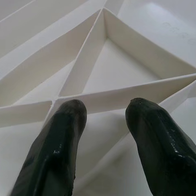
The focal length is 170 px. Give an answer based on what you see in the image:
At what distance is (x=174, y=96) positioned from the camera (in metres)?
0.124

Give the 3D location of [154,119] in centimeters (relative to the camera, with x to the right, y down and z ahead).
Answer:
(2.4, 0.9, 7.0)

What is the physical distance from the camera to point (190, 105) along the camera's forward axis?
11.9cm

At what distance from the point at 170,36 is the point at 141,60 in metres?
0.037

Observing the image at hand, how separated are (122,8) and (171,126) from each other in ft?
0.513

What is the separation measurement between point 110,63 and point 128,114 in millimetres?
67

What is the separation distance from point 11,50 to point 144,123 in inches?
6.25

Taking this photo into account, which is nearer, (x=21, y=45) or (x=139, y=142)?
(x=139, y=142)

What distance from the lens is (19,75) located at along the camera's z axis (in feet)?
0.478

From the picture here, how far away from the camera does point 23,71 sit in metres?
0.147

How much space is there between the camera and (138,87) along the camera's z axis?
0.125 meters

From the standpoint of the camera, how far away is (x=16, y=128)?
134 mm

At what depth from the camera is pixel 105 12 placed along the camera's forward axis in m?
0.160

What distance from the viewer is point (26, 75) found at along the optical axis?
0.482 ft

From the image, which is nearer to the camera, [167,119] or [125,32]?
[167,119]

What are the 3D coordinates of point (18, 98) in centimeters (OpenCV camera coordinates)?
(-7.0, 0.0, 14.4)

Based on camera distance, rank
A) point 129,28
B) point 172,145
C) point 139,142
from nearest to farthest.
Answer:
point 172,145, point 139,142, point 129,28
